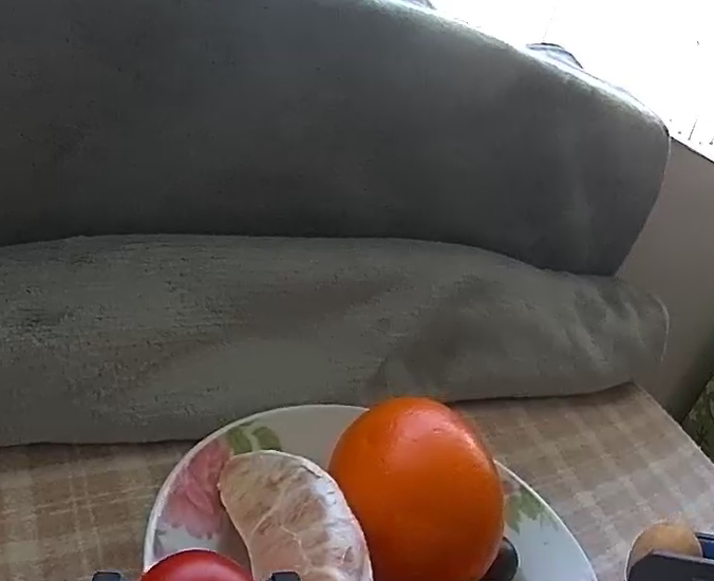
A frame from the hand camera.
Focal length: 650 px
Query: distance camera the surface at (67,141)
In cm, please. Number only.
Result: 23.5
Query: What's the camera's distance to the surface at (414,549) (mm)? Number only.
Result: 202
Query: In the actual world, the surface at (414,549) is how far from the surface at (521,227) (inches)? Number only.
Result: 9.9
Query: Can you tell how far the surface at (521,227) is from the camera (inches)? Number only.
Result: 15.9
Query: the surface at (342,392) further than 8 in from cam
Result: yes
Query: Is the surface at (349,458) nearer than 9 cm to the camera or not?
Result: no
